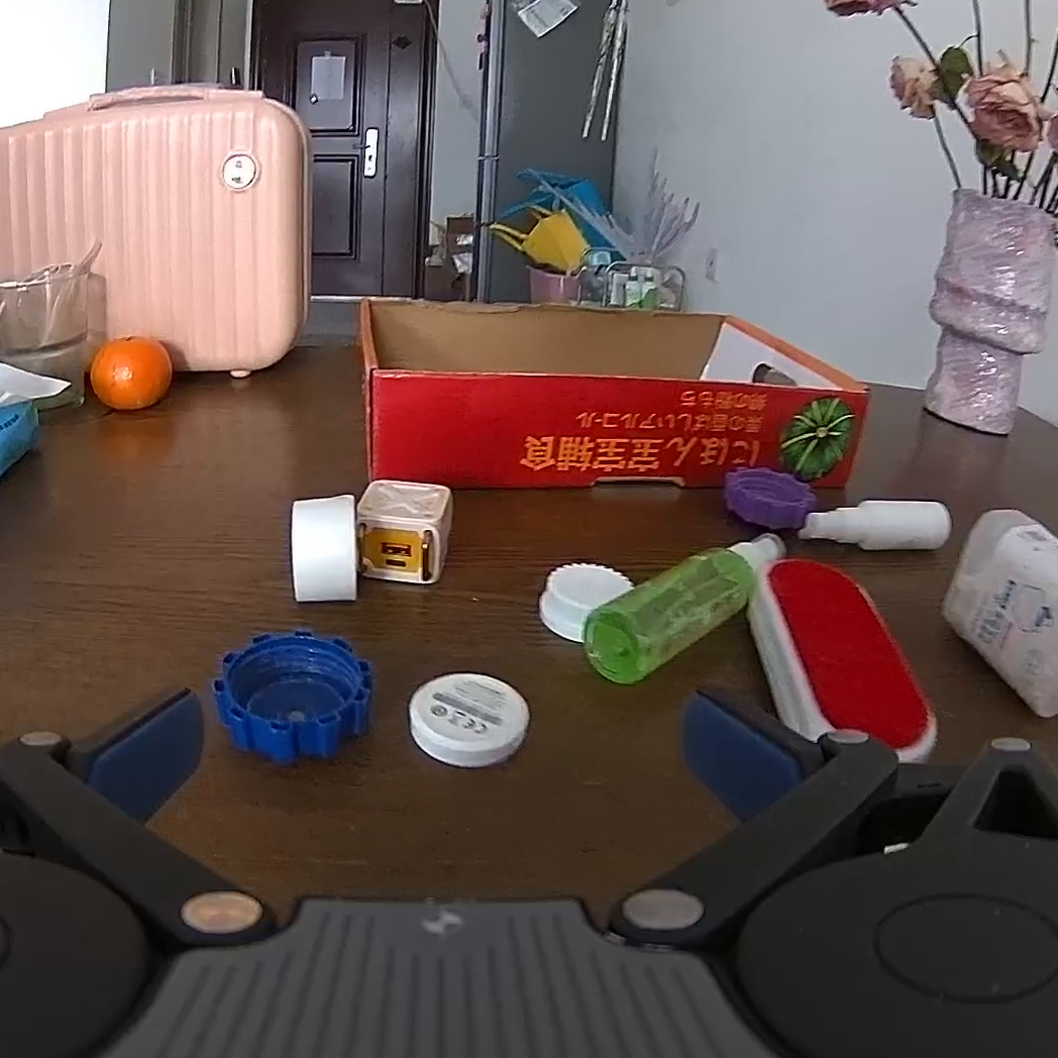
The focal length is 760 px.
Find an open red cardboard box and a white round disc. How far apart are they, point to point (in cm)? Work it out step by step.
Open red cardboard box: at (611, 441), depth ≈ 43.1 cm
White round disc: at (468, 718), depth ≈ 24.9 cm
Gap in the image plane ≈ 14.1 cm
Depth gap = 43.1 - 24.9 = 18.2 cm
Straight-line distance = √(gap in the image plane² + depth gap²) = √(14.1² + 18.2²) = 23.0 cm
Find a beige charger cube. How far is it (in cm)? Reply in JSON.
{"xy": [404, 532], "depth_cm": 33.2}
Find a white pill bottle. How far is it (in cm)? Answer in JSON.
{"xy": [1030, 607], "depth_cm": 25.5}
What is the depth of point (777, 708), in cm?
26.7
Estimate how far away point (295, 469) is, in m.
0.45
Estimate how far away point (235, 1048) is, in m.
0.04
